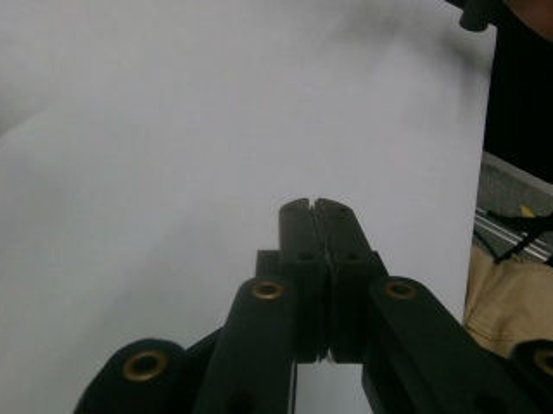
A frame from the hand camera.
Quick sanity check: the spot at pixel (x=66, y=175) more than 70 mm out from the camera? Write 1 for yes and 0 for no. 1
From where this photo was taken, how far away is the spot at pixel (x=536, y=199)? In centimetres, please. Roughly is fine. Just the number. 166
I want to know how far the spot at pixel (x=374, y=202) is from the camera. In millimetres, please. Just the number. 189
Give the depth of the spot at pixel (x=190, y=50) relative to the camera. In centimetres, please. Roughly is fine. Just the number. 22
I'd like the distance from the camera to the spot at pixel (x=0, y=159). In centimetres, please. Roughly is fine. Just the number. 14
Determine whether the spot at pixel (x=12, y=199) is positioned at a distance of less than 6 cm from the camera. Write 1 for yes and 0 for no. 0
